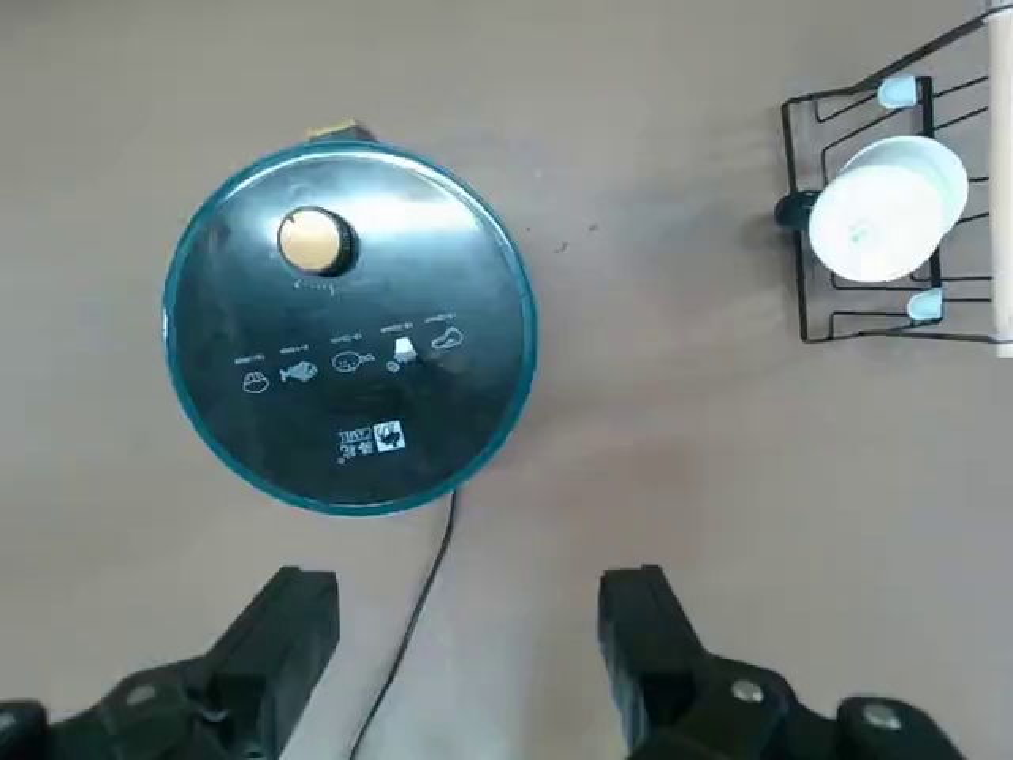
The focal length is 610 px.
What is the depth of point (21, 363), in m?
0.608
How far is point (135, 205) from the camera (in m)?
0.583
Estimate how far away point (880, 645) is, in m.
0.650
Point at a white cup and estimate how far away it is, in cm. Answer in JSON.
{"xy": [884, 212], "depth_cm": 43.7}
